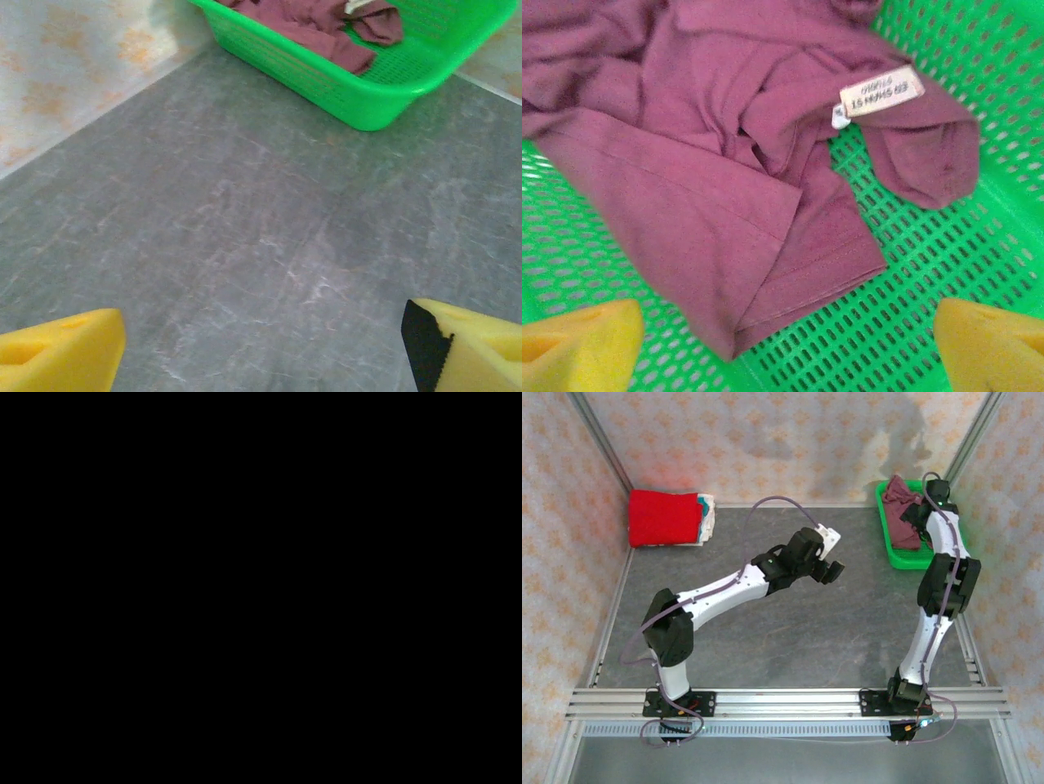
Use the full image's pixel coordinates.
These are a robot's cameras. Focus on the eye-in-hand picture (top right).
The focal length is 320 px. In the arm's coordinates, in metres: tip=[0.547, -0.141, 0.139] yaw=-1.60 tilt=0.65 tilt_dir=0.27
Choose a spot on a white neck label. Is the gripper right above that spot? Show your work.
White neck label: pixel (880, 91)
Going straight down, the gripper lands at: (824, 278)
Error right in the picture ~ 0.035 m
Error up in the picture ~ 0.097 m
Picture right, in the arm's axes = (cos(yaw), sin(yaw)) = (cos(-1.60), sin(-1.60)) = (-0.029, -1.000)
Picture up, in the arm's axes = (-sin(yaw), cos(yaw)) = (1.000, -0.029)
Move = error right * picture right + error up * picture up = 0.035 * (-0.029, -1.000) + 0.097 * (1.000, -0.029) = (0.096, -0.038) m
New position = tip + move = (0.547, -0.141) + (0.096, -0.038) = (0.643, -0.179) m
Distance to move = sqrt(0.096**2 + (-0.038)**2) = 0.103 m
Lined up (within 0.02 m)? 0.103 >= 0.02, so no
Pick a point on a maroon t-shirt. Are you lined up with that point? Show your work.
Maroon t-shirt: pixel (727, 163)
Going straight down, the gripper lands at: (824, 278)
Error right in the picture ~ -0.056 m
Error up in the picture ~ 0.068 m
Picture right, in the arm's axes = (cos(yaw), sin(yaw)) = (cos(-1.60), sin(-1.60)) = (-0.029, -1.000)
Picture up, in the arm's axes = (-sin(yaw), cos(yaw)) = (1.000, -0.029)
Move = error right * picture right + error up * picture up = -0.056 * (-0.029, -1.000) + 0.068 * (1.000, -0.029) = (0.070, 0.054) m
New position = tip + move = (0.547, -0.141) + (0.070, 0.054) = (0.617, -0.087) m
Distance to move = sqrt(0.070**2 + 0.054**2) = 0.088 m
Lined up (within 0.02 m)? 0.088 >= 0.02, so no
